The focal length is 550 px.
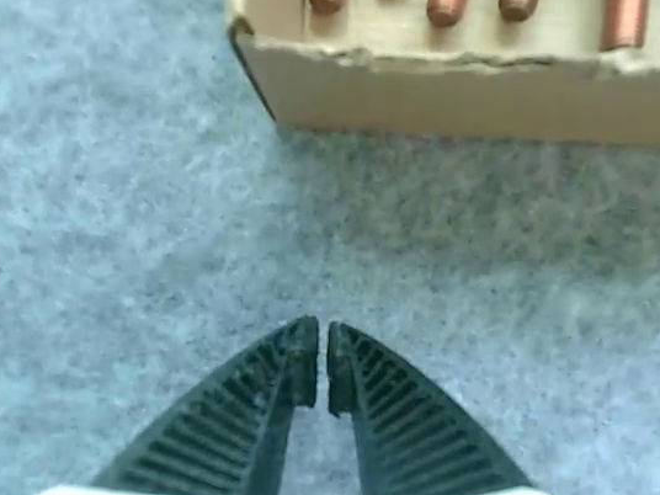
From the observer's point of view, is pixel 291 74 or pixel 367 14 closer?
pixel 291 74

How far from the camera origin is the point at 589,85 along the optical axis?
100 millimetres

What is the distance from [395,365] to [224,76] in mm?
88

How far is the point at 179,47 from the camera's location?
0.493 feet

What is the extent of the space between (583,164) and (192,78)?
105mm

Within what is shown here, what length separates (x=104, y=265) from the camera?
0.473 ft

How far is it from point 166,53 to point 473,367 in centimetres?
11.4

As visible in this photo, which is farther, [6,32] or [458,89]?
[6,32]

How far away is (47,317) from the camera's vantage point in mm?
143

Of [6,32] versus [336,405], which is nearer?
[336,405]

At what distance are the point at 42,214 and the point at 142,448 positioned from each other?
0.084m

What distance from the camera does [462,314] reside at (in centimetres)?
13.7

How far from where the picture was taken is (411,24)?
0.145 meters

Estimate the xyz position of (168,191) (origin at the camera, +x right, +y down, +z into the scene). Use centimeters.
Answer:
(-4.2, -1.5, 14.6)

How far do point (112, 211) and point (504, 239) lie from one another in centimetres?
10.0

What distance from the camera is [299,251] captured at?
141mm

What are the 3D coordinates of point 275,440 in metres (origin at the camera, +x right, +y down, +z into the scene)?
(-0.010, 0.034, 0.100)

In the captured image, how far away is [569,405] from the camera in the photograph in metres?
0.133

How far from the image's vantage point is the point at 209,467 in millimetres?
86

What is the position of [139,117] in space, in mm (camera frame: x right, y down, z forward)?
(-50, -34, 148)

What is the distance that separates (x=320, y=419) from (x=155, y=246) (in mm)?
60
